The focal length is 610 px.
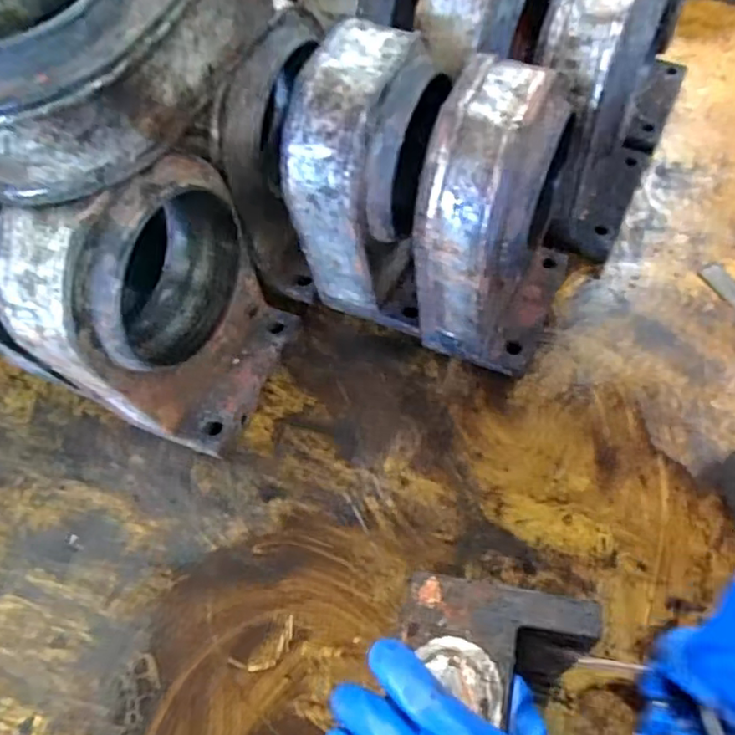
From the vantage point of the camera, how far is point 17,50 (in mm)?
452

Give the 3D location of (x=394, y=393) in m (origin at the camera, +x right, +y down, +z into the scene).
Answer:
(0.036, 0.033, 0.755)

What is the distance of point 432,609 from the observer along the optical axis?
16.91 inches

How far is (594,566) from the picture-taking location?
62.4 centimetres

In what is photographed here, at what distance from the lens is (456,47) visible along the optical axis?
0.694 metres

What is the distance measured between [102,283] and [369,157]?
25.7cm

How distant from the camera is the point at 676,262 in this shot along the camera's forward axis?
2.730 ft

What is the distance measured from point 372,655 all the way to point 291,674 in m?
0.240

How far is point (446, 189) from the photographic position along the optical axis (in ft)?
1.825

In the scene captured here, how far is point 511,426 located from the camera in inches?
28.30

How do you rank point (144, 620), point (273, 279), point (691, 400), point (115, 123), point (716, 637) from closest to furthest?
point (716, 637) < point (115, 123) < point (144, 620) < point (691, 400) < point (273, 279)

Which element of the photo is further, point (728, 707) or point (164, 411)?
point (164, 411)

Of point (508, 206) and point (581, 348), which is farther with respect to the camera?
point (581, 348)

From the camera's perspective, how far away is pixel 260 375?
75.6cm

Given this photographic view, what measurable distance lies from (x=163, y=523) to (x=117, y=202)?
352 millimetres

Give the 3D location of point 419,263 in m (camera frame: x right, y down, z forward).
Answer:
(0.055, -0.105, 0.630)

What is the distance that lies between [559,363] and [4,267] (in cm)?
58.1

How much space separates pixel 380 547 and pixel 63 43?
0.511 metres

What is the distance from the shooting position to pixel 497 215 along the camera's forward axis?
0.546 metres

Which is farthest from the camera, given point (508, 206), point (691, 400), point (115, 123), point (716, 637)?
point (691, 400)

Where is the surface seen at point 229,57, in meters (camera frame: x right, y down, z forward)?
(-0.118, -0.271, 0.573)

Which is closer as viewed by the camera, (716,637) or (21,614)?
(716,637)

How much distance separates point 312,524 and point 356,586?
0.281 ft
